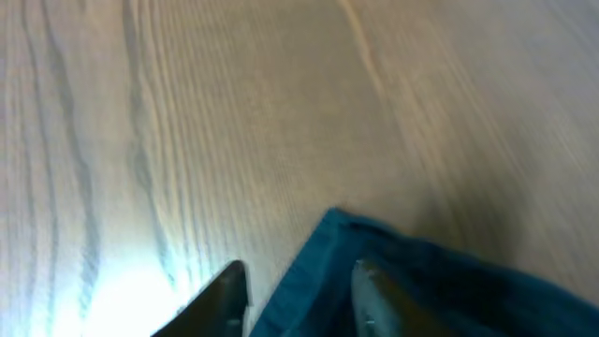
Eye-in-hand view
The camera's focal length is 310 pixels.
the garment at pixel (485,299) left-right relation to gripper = Right
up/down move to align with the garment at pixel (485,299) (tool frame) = Down by 9.8 cm
